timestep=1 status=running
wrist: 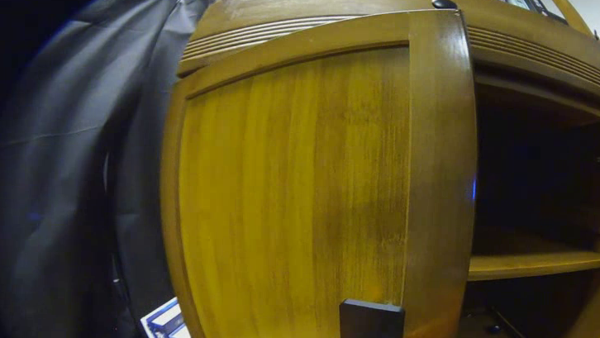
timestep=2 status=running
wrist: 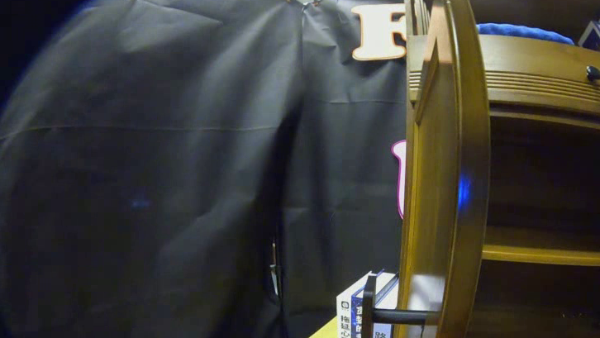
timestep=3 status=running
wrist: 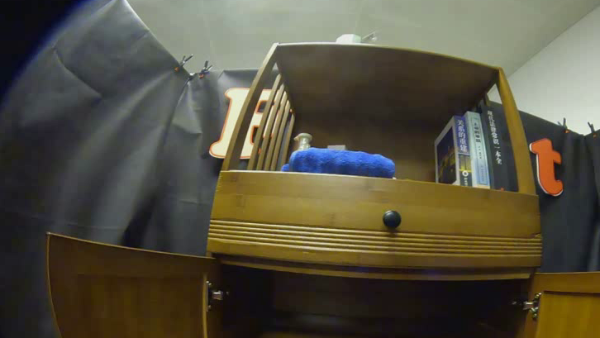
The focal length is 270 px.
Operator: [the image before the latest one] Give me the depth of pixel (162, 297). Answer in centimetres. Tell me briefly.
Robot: Depth: 42.5 centimetres.
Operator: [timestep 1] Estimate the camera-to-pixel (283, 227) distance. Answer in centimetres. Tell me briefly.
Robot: Around 16.6 centimetres.
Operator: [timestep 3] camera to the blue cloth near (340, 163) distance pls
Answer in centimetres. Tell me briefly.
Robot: Roughly 42.9 centimetres.
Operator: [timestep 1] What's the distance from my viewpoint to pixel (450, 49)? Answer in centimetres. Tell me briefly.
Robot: The camera is 11.4 centimetres from pixel (450, 49).
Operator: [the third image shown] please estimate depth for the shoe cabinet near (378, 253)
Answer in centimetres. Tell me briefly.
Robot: 32.4 centimetres.
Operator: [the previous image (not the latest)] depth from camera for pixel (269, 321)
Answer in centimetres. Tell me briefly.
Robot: That's 65.0 centimetres.
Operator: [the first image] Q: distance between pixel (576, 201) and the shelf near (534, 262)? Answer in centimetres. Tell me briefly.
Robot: I'd say 16.5 centimetres.
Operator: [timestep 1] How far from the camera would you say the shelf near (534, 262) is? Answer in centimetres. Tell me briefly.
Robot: About 18.1 centimetres.
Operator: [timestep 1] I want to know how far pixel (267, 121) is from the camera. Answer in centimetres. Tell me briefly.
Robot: Looks like 17.8 centimetres.
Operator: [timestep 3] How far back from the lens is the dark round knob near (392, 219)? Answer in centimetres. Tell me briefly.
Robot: The camera is 33.3 centimetres from the dark round knob near (392, 219).
